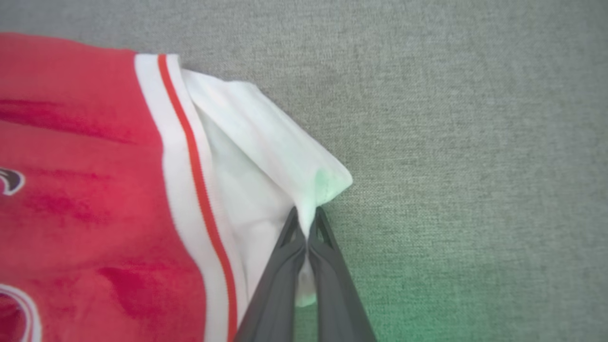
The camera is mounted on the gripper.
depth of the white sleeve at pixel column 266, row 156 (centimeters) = 9.7
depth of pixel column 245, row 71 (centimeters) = 11.5
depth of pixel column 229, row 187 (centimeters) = 9.8
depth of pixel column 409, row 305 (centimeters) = 9.0
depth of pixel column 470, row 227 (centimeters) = 9.4
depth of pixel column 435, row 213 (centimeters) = 9.5
